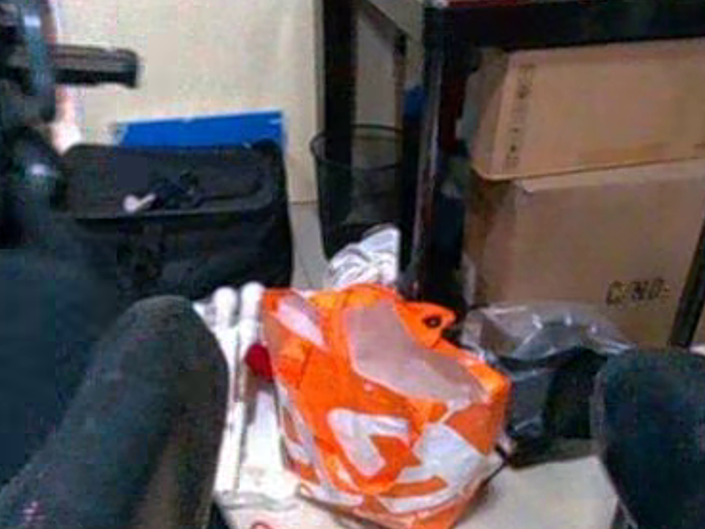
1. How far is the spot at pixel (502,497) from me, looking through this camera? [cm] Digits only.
112
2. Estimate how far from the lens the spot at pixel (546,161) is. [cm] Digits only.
116
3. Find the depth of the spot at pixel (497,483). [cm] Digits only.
115
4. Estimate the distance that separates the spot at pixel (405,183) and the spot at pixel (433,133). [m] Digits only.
0.10
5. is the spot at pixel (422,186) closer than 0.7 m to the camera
Nope
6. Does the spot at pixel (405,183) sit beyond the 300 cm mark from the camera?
Nope
